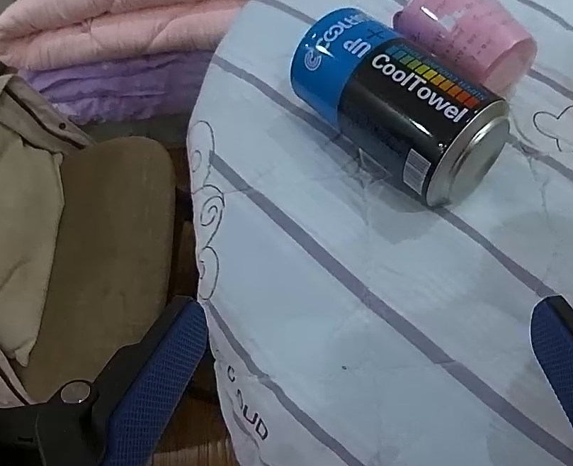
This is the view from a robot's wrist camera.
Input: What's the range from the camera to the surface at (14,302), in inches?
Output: The surface at (14,302) sits about 23.4 in away.
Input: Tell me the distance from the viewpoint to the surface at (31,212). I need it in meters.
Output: Its depth is about 0.645 m.
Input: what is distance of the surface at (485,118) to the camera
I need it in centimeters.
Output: Its depth is about 17.3 cm.
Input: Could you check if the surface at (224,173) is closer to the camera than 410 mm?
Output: Yes
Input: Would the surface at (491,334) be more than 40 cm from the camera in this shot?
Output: No
